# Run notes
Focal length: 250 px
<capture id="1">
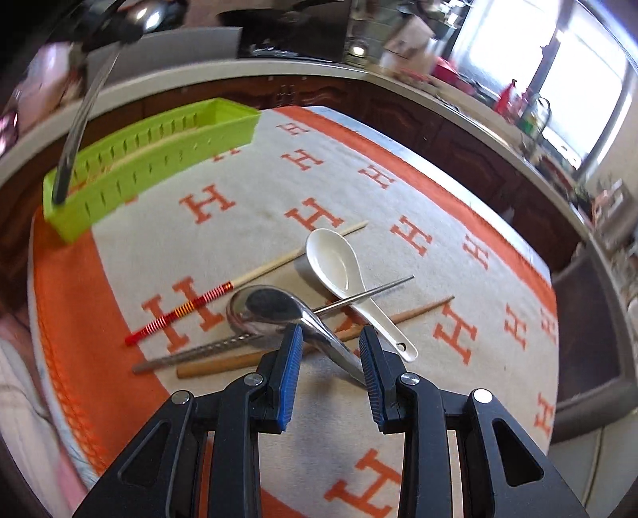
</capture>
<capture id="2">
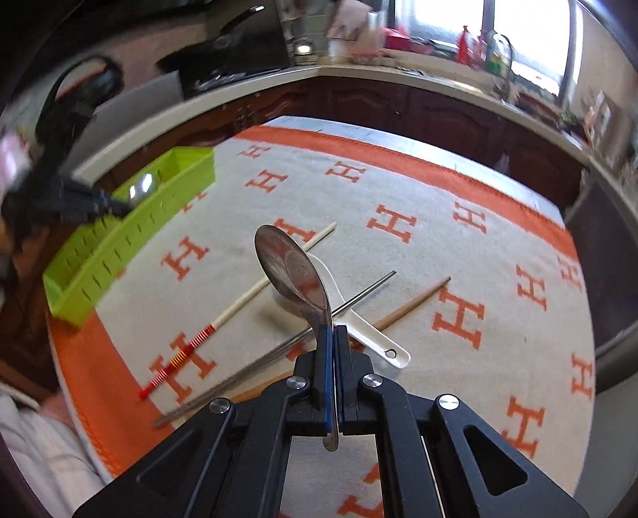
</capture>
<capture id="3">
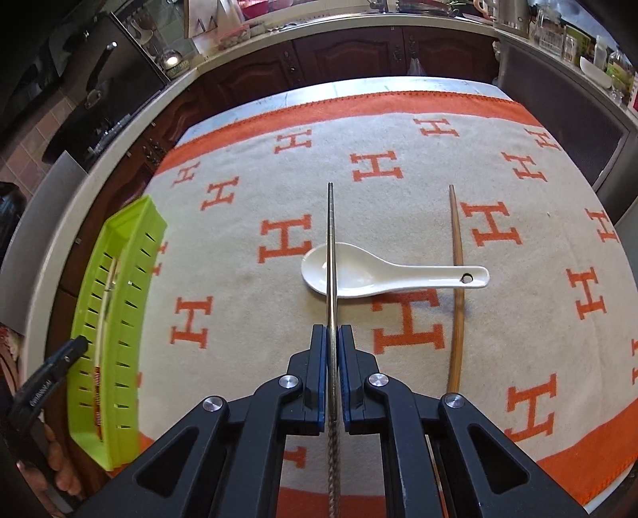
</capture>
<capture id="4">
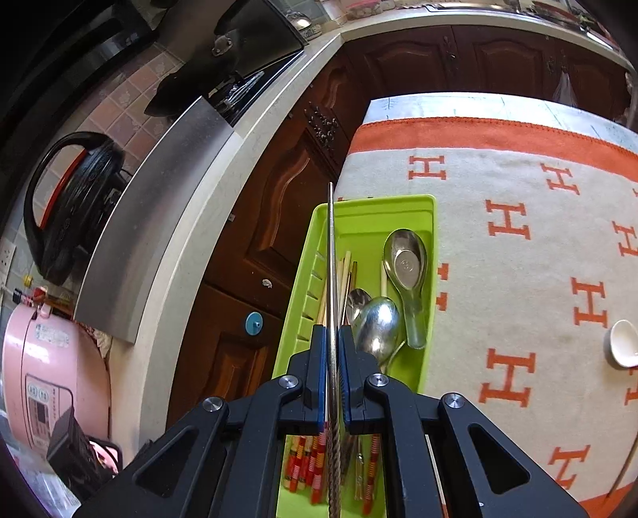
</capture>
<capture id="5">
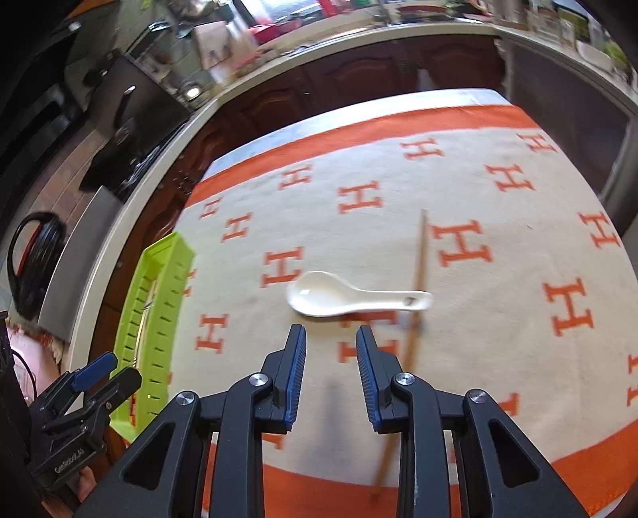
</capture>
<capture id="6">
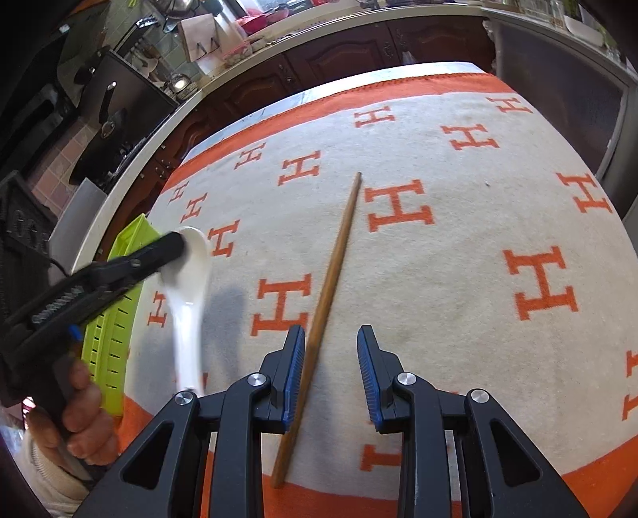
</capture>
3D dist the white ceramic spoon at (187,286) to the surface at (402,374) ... 14 centimetres
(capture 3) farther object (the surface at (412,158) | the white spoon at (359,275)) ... the surface at (412,158)
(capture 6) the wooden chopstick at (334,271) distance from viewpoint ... 16 centimetres
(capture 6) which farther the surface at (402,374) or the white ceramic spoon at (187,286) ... the white ceramic spoon at (187,286)
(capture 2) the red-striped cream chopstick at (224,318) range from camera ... 18 centimetres
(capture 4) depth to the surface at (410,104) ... 33 centimetres
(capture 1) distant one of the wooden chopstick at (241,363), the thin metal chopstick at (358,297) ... the thin metal chopstick
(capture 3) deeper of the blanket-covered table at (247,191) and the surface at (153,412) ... the blanket-covered table at (247,191)
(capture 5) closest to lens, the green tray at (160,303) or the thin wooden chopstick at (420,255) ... the thin wooden chopstick
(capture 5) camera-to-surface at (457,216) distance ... 20 centimetres
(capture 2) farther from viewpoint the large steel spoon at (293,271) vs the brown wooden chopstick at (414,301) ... the brown wooden chopstick
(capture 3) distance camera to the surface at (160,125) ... 46 centimetres
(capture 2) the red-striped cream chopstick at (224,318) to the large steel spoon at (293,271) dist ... 8 centimetres
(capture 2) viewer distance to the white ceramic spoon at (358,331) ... 16 centimetres
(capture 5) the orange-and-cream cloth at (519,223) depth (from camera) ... 17 centimetres
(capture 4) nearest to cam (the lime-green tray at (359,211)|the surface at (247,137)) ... the lime-green tray at (359,211)
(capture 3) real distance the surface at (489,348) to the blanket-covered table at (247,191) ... 26 centimetres
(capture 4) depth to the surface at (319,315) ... 23 centimetres
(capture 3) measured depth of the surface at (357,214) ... 20 centimetres
